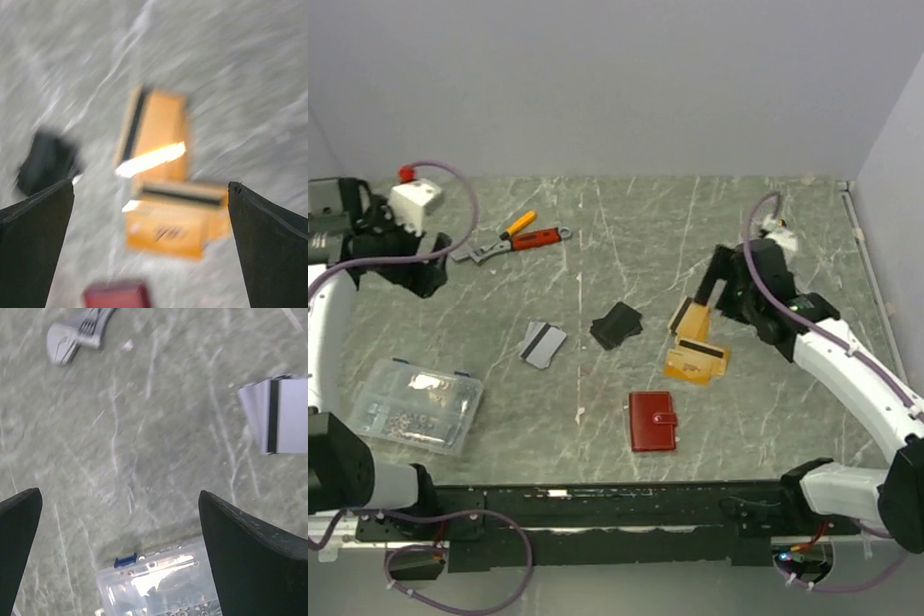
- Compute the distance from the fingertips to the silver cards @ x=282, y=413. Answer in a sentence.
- The separation between the fingertips and the silver cards @ x=282, y=413 measures 265 mm.
